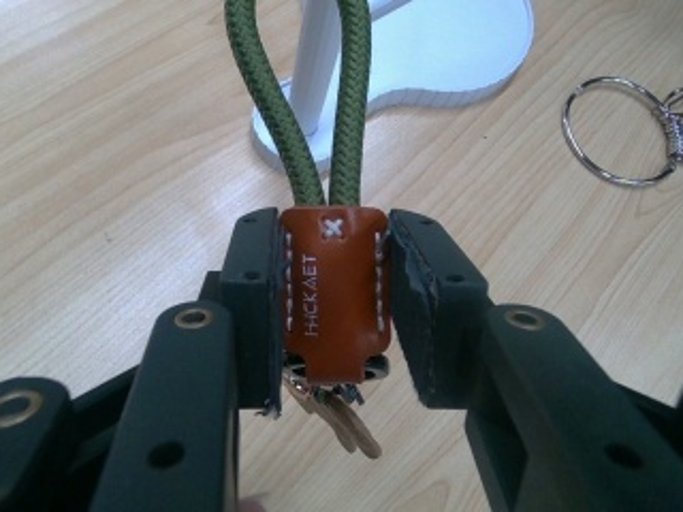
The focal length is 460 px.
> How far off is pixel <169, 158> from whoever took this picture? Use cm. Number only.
26.0
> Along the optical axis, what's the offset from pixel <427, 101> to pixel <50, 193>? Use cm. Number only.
-7.4
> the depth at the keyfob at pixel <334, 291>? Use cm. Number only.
10.1
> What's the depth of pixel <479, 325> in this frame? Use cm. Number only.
8.2
